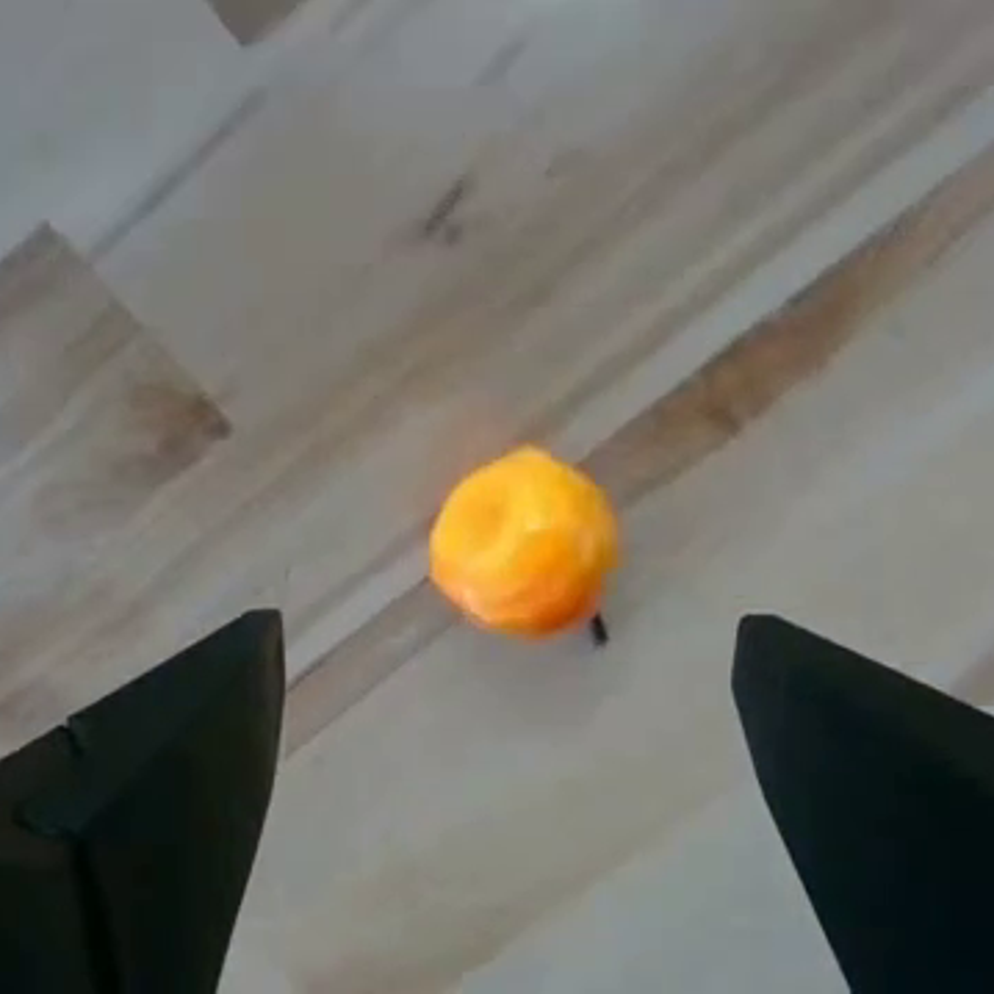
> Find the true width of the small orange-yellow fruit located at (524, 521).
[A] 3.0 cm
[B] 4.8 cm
A
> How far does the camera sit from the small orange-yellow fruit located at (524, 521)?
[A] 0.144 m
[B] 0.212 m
A
